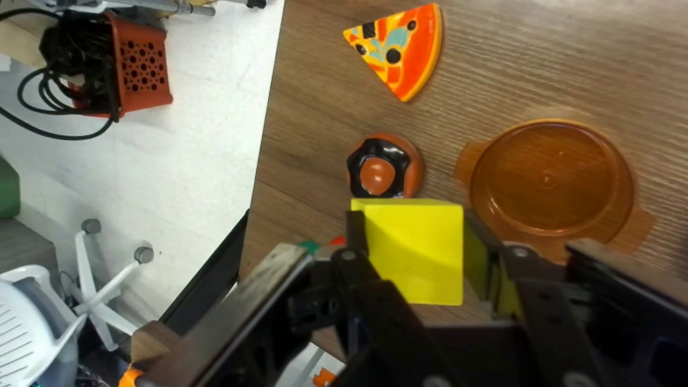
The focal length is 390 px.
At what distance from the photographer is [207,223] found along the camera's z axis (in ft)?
4.723

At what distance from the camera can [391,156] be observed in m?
0.281

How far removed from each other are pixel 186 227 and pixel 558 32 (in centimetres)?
146.7

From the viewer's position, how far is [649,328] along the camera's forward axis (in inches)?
3.91

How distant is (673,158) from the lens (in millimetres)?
226

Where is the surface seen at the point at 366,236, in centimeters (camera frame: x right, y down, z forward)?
(1.0, 1.7, 15.8)

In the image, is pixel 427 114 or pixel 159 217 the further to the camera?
pixel 159 217

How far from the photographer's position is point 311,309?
11.5 centimetres

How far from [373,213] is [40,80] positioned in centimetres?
152.8

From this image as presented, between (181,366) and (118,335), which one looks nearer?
(181,366)

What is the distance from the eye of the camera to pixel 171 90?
1.350m

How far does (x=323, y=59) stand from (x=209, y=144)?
1.108m

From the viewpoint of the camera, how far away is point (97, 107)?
48.60 inches

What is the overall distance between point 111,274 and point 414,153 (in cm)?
194.0

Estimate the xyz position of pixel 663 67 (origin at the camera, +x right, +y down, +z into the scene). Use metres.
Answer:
(0.178, -0.070, 0.218)

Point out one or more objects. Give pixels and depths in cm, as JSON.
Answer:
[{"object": "floor", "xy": [215, 97], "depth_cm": 127.1}, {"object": "red basket", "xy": [142, 69], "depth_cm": 122.3}]

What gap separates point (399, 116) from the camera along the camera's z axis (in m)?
0.295

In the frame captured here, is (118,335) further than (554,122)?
Yes
